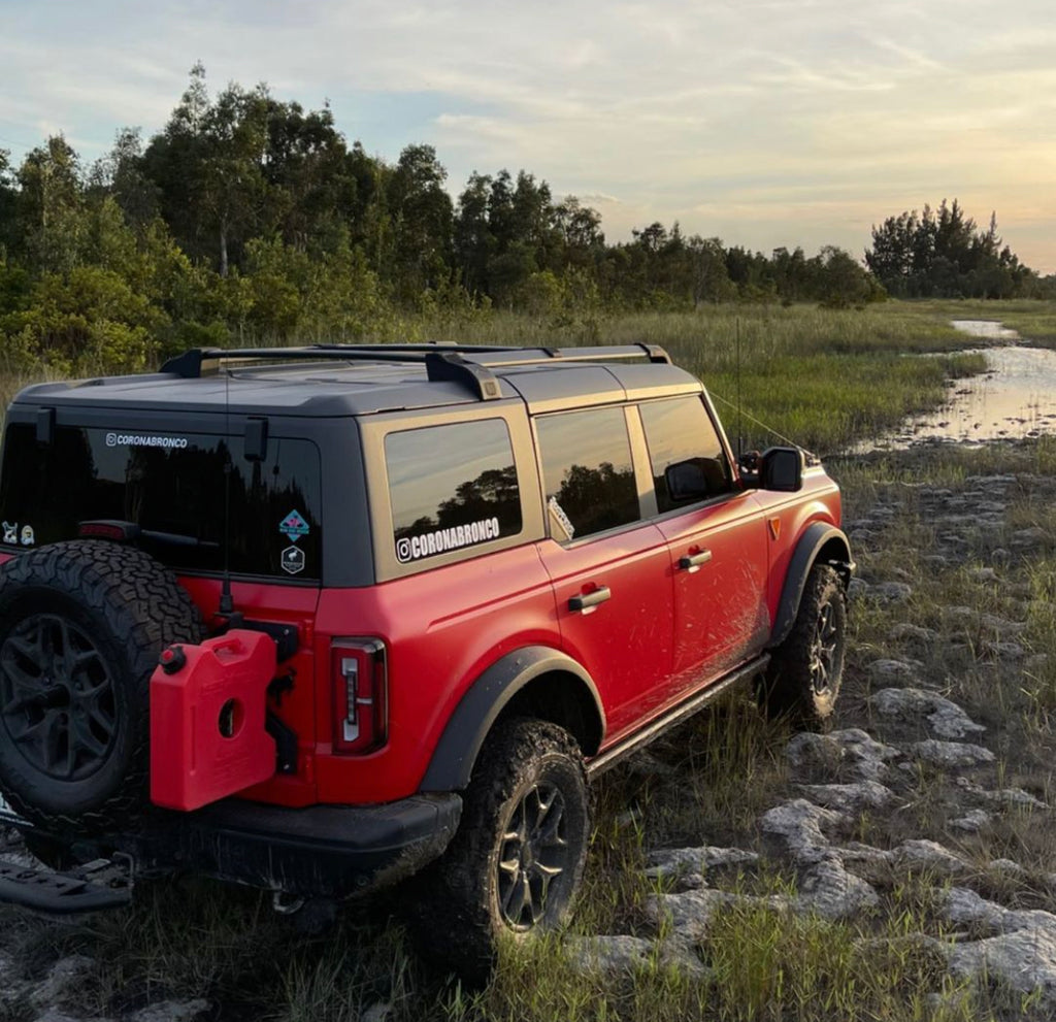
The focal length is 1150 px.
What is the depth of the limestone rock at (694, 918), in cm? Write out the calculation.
Edge pixels: (645, 908), (732, 897)
Physical size ≈ 28.2 cm
Size in the image = √((732 − 645)² + (908 − 897)²) = 88 px
Depth = focal length × physical size ÷ size in the image = 1150 × 28.2 ÷ 88 = 368.5 cm
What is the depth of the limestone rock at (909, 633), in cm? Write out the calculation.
Edge pixels: (890, 630), (936, 637)
Physical size ≈ 28.0 cm
Size in the image = √((936 − 890)² + (637 − 630)²) = 47 px
Depth = focal length × physical size ÷ size in the image = 1150 × 28.0 ÷ 47 = 685.1 cm
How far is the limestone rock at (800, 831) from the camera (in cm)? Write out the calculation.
Edge pixels: (760, 820), (840, 820)
Physical size ≈ 31.1 cm
Size in the image = 840 − 760 = 80 px
Depth = focal length × physical size ÷ size in the image = 1150 × 31.1 ÷ 80 = 447.1 cm
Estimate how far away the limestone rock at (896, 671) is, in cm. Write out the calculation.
Edge pixels: (869, 672), (918, 671)
Physical size ≈ 27.3 cm
Size in the image = √((918 − 869)² + (672 − 671)²) = 49 px
Depth = focal length × physical size ÷ size in the image = 1150 × 27.3 ÷ 49 = 640.7 cm
